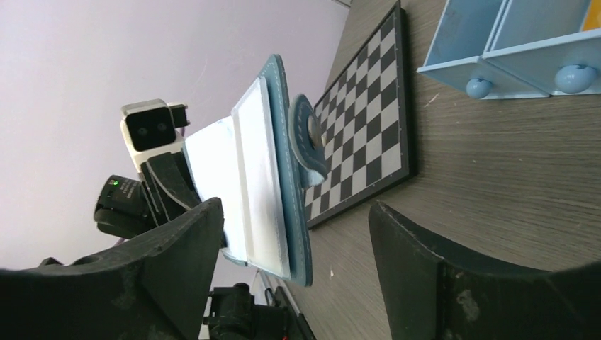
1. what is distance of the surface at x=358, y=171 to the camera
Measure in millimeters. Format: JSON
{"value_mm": 449}
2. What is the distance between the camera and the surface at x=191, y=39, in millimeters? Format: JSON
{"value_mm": 737}
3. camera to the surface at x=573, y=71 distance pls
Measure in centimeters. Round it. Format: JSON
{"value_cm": 19}
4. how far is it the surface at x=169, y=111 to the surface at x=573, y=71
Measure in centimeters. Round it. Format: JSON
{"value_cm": 32}
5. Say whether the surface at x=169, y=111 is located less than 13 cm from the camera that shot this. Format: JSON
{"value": false}
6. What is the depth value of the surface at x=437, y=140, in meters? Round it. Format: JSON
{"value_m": 0.34}
